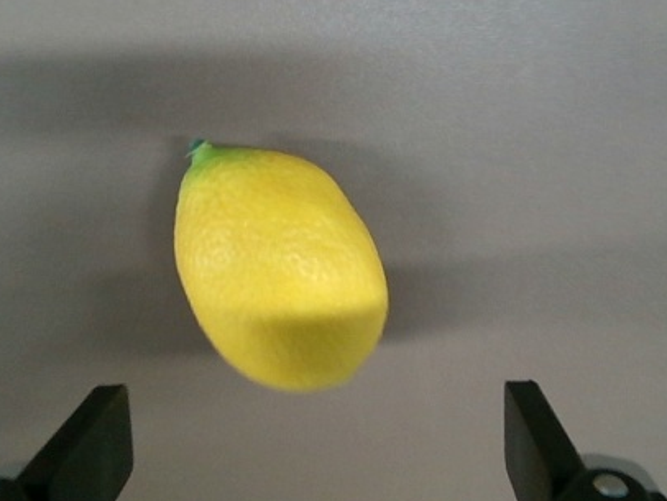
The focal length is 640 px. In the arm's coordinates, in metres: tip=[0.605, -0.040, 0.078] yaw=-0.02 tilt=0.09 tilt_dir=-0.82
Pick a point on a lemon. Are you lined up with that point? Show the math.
Lemon: pixel (281, 271)
Spot straight below the gripper: (317, 343)
Offset right in the picture ≈ -0.010 m
Offset up in the picture ≈ 0.022 m
Picture right, in the arm's axes = (cos(yaw), sin(yaw)) = (cos(-0.02), sin(-0.02)) = (1.000, -0.020)
Picture up, in the arm's axes = (-sin(yaw), cos(yaw)) = (0.020, 1.000)
Move = offset right * picture right + offset up * picture up = -0.010 * (1.000, -0.020) + 0.022 * (0.020, 1.000) = (-0.010, 0.022) m
Target = tip + move = (0.605, -0.040) + (-0.010, 0.022) = (0.595, -0.018) m
Length of the move = sqrt((-0.010)^2 + 0.022^2) = 0.024 m
Lined up (within 0.02 m)? 0.024 >= 0.02, so no
